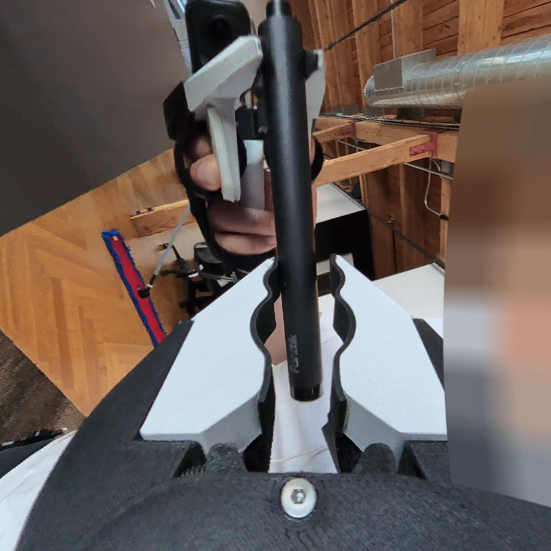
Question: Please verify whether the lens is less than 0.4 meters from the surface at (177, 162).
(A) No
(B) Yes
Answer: B

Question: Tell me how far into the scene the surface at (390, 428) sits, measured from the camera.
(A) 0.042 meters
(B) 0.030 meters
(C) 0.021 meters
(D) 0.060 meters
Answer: D

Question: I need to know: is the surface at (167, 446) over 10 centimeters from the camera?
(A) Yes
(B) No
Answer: B

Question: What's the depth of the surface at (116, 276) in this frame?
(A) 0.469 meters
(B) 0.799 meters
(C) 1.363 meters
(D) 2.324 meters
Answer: D

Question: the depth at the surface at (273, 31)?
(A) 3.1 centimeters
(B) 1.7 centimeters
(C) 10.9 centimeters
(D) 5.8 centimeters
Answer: C

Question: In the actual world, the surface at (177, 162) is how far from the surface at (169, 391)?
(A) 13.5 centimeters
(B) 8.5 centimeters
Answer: A

